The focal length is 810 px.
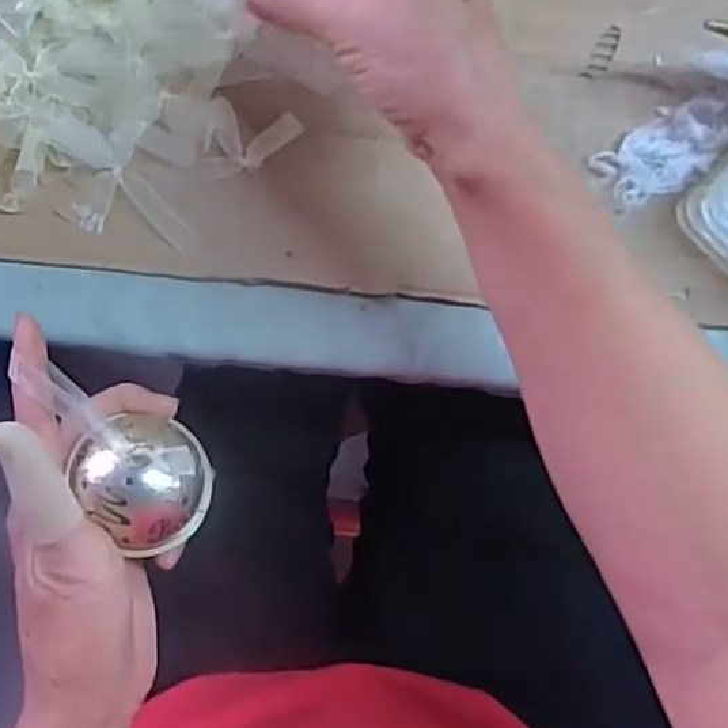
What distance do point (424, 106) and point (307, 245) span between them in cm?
11.8

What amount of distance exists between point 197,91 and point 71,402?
0.153 meters

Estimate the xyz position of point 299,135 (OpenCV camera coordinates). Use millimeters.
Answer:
(-34, -115, 389)

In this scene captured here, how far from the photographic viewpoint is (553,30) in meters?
0.429

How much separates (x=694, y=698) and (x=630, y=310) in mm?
141

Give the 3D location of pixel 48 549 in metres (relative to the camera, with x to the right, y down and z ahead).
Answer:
(-0.118, 0.067, 0.296)

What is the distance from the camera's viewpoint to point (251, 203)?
38.5 centimetres

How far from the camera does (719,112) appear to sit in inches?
17.39

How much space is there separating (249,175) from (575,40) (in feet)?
0.608

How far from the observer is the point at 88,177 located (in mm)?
365

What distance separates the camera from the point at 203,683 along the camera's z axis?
439 millimetres

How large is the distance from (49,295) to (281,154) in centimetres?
13.2

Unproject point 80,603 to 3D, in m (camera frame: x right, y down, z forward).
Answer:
(-0.107, 0.086, 0.301)

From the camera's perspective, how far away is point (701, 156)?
1.433 feet

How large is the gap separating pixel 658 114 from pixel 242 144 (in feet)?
0.691

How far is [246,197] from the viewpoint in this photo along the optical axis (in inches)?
15.13

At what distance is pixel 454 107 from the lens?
0.940ft

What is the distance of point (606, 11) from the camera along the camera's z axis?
432 mm
